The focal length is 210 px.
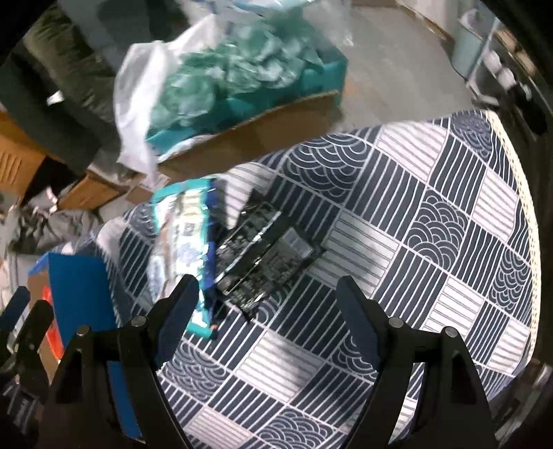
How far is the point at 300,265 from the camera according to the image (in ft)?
0.613

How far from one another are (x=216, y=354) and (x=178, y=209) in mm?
166

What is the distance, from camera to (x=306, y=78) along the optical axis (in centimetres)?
25.7

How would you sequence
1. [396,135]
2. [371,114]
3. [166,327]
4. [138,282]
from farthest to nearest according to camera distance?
1. [371,114]
2. [138,282]
3. [396,135]
4. [166,327]

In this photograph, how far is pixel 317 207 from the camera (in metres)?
0.205

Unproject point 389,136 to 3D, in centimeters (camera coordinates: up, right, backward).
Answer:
(9.0, 12.6, -18.2)

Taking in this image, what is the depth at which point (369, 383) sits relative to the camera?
16.3 centimetres

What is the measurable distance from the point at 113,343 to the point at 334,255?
0.190 m

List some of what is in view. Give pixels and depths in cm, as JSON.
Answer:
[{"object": "patterned tablecloth", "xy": [397, 214], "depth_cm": 18.7}]

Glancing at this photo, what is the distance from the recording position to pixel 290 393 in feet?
0.592

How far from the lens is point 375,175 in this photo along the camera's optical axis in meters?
0.189

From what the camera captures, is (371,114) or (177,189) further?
(371,114)

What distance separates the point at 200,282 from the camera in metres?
0.181

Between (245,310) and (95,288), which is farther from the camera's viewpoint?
(95,288)

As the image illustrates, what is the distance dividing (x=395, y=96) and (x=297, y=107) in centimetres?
57.0

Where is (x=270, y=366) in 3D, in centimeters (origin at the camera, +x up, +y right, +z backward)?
(-15.4, 0.3, -19.3)

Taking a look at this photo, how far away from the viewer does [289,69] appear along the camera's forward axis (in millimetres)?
215

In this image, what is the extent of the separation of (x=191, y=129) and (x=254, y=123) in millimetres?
102
